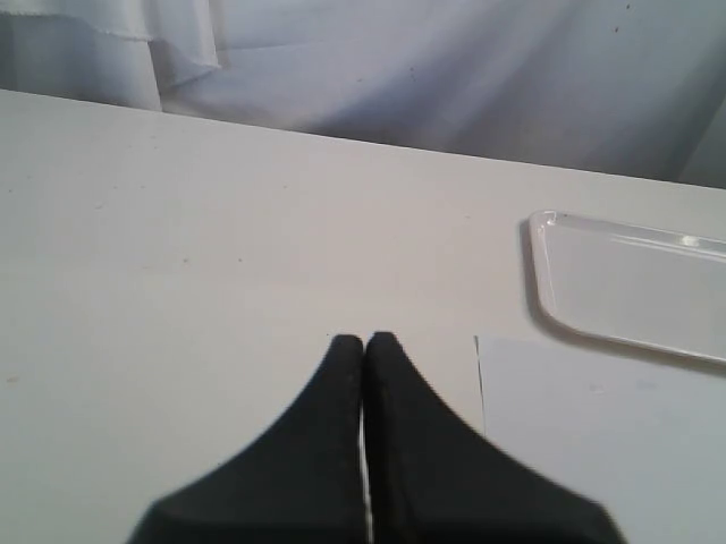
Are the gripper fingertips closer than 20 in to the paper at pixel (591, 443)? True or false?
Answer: True
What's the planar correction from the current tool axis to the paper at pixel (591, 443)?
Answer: 5.6 in right, 6.5 in down
